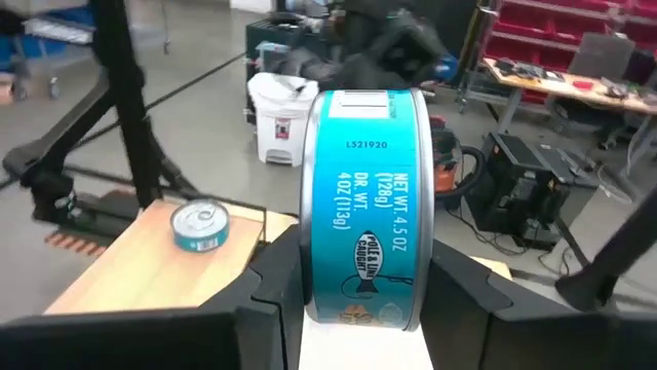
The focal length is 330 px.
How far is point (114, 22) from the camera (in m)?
0.429
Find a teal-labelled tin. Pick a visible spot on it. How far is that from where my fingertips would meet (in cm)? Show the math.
Where the fingertips would meet: at (361, 243), depth: about 10.9 cm
Teal-labelled tin: at (368, 160), depth: about 8.6 cm
Forward = object depth - fingertip depth = 8.6 - 10.9 = -2.3 cm
Right of the fingertips: about -0.1 cm
Down from the fingertips: about -2.5 cm
Total distance = sqrt(forward^2 + right^2 + down^2) = sqrt((-2.3)^2 + (-0.1)^2 + (-2.5)^2) = 3.4 cm
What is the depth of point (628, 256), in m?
1.600
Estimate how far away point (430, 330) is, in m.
0.091
